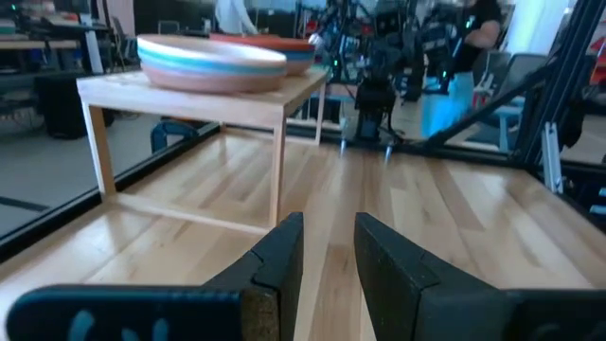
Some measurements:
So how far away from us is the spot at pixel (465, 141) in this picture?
About 78.4 centimeters from the camera.

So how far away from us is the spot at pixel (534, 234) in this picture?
About 44.3 centimeters from the camera.

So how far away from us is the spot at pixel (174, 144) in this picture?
About 62.9 centimeters from the camera.

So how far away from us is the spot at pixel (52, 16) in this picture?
About 316.7 centimeters from the camera.

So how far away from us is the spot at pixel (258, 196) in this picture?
About 48.4 centimeters from the camera.

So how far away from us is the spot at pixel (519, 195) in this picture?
About 56.4 centimeters from the camera.

